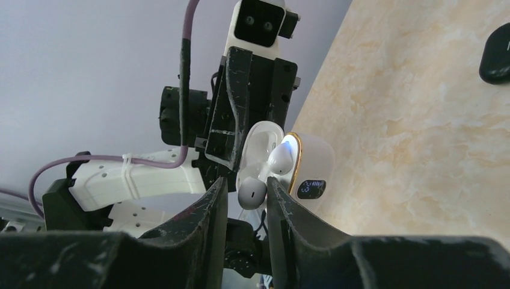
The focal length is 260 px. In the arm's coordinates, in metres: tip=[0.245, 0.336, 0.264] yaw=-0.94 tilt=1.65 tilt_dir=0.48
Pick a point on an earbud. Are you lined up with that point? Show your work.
Earbud: pixel (250, 194)
Spot straight below the gripper: (503, 274)
Gap right in the picture ≈ 0.003 m
Gap up in the picture ≈ -0.012 m (measured in the arm's xy plane; from this camera angle, the point appears above the landing spot)
Picture right, in the arm's axes = (cos(yaw), sin(yaw)) = (cos(-0.94), sin(-0.94)) = (0.590, -0.808)
Picture up, in the arm's axes = (-sin(yaw), cos(yaw)) = (0.808, 0.590)
Move = gap right · picture right + gap up · picture up = 0.003 · (0.590, -0.808) + (-0.012) · (0.808, 0.590) = (-0.008, -0.010) m
Goal = tip + move = (0.245, 0.336) + (-0.008, -0.010) = (0.237, 0.326) m
Length of the move = √((-0.008)² + (-0.010)²) = 0.013 m
Lined up (within 0.02 m)? 0.013 < 0.02, so yes
